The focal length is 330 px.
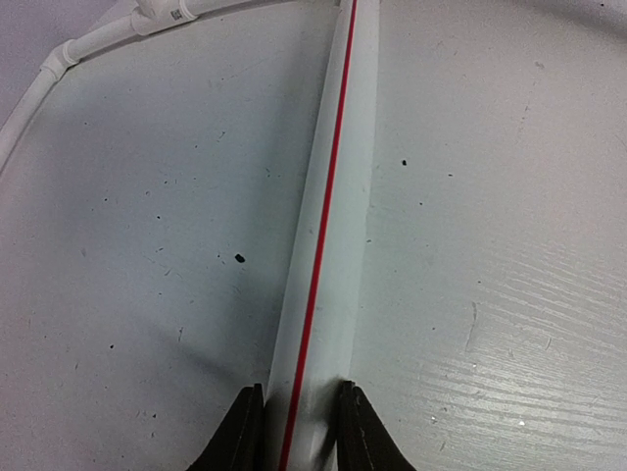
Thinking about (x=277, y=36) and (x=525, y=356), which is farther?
(x=277, y=36)

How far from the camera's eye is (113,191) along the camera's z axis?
0.547 feet

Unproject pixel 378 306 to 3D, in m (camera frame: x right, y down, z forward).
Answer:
(0.025, 0.026, 0.109)

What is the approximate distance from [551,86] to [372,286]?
0.452ft

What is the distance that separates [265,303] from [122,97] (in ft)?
0.634

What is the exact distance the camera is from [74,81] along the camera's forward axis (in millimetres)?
259

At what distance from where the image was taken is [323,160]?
0.132 metres

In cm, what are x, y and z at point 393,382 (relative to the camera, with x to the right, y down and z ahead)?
(2.9, 5.0, 9.8)

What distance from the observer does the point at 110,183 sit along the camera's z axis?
17.1 centimetres

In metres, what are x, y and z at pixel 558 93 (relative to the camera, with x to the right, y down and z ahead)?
(0.128, -0.068, 0.125)

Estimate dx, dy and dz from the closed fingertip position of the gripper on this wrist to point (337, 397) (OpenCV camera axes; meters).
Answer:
(0.010, 0.001, 0.002)

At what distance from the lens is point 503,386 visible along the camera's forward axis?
3.48 inches

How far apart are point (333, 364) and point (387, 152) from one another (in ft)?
0.278

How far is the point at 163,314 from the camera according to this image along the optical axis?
128mm

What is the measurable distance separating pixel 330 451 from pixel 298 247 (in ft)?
0.232

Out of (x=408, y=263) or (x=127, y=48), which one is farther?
(x=127, y=48)

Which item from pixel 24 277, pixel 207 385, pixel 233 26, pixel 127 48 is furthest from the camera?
pixel 127 48

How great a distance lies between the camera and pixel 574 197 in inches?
4.13

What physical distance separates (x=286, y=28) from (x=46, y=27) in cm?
46.4

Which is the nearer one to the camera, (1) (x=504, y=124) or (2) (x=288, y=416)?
(2) (x=288, y=416)

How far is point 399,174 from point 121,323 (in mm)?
136

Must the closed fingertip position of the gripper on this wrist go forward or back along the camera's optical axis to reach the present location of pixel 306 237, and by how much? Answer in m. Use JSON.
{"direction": "forward", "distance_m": 0.027}

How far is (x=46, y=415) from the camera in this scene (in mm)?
122

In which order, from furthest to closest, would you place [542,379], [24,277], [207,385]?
[24,277] → [207,385] → [542,379]

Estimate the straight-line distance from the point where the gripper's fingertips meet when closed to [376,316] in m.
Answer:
0.036

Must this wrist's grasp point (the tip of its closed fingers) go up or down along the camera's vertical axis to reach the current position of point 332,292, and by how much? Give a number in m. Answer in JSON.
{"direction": "up", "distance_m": 0.031}

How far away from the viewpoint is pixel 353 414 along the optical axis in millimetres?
78
